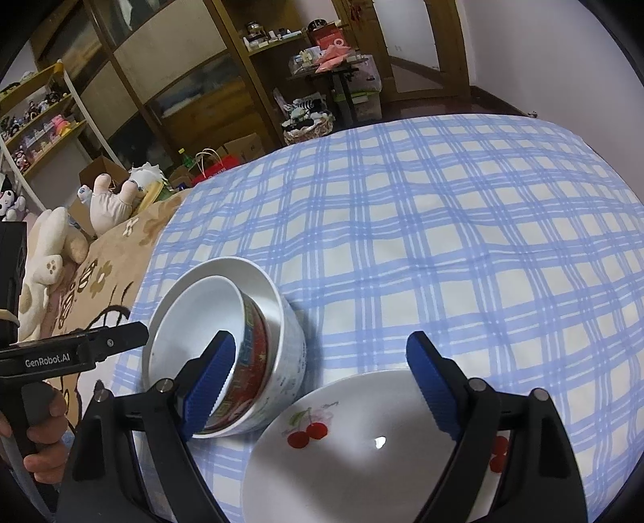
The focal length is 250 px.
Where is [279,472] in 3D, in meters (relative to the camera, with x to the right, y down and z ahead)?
(-0.029, 0.141, 0.125)

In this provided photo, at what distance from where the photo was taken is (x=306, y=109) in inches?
45.03

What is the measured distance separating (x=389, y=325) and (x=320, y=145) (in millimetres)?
330

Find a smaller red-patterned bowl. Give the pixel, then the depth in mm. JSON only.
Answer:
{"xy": [253, 363], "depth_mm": 129}

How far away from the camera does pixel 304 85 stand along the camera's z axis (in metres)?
1.226

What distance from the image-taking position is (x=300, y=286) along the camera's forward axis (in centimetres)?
23.6

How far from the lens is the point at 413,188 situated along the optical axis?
0.261 metres

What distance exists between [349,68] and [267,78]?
473mm

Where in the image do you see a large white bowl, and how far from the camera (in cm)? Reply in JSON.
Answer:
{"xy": [282, 322], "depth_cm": 14.9}

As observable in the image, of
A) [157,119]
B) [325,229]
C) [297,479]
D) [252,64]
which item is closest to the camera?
[297,479]

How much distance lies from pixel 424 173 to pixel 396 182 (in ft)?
0.131

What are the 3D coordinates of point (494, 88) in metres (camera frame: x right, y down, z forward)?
(1.268, -1.312, 1.115)

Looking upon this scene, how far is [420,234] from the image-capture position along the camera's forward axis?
0.712 ft

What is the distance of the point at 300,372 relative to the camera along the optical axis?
167 mm

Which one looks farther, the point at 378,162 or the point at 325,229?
the point at 378,162

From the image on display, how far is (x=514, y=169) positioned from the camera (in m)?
0.225

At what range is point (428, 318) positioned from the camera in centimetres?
17.4

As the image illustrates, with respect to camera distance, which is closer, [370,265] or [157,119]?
[370,265]

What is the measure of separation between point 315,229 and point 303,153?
19.7 centimetres
